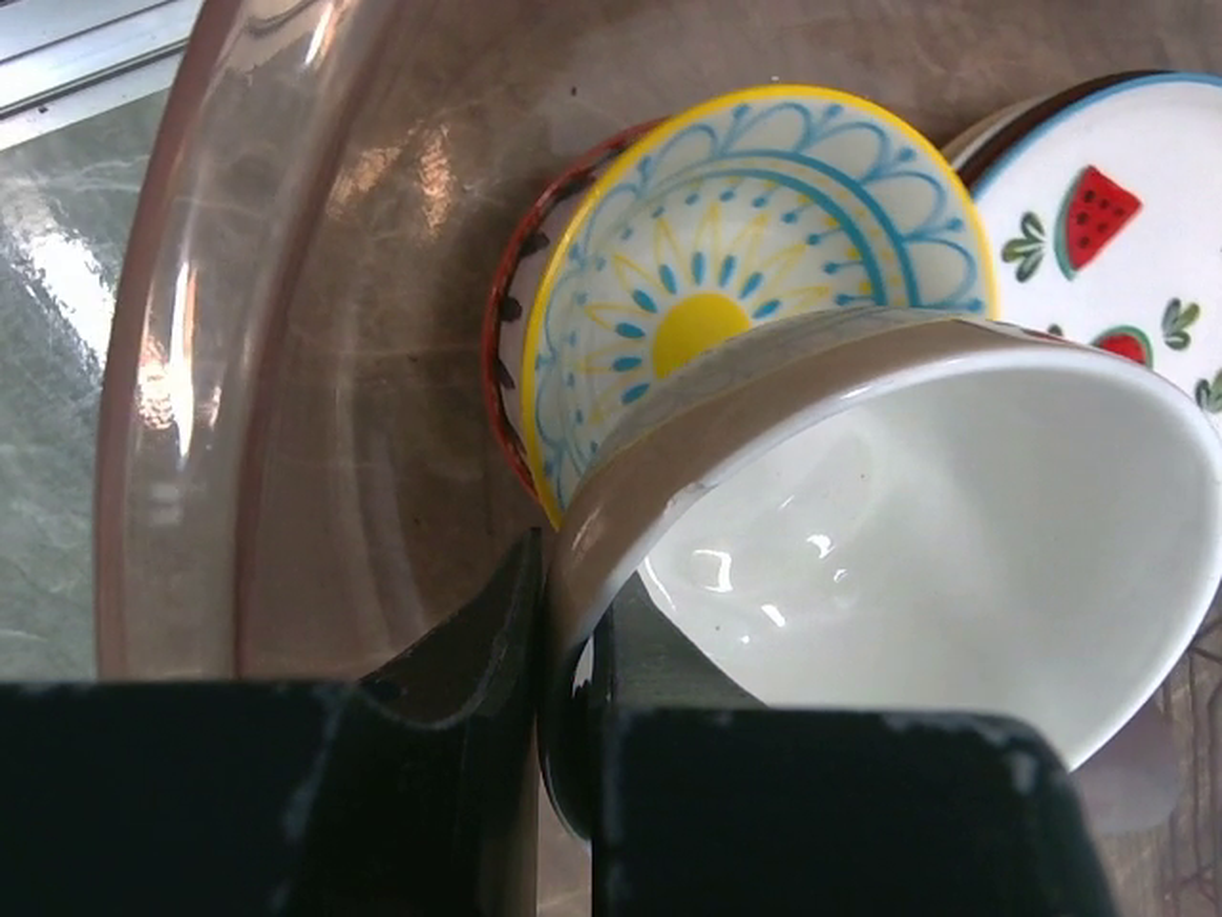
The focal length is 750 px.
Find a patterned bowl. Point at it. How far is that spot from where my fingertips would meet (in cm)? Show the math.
Where the fingertips would meet: pixel (578, 552), depth ~ 14.9 cm
Patterned bowl: pixel (778, 201), depth ~ 18.9 cm
Forward = object depth - fingertip depth = 18.9 - 14.9 = 4.0 cm
Right of the fingertips ~ 4.9 cm
Down from the fingertips ~ -8.4 cm
Straight-line distance = sqrt(forward**2 + right**2 + down**2) = sqrt(4.0**2 + 4.9**2 + (-8.4)**2) = 10.5 cm
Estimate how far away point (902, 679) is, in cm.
16.7
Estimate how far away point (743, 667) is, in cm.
17.1
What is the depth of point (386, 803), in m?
0.048
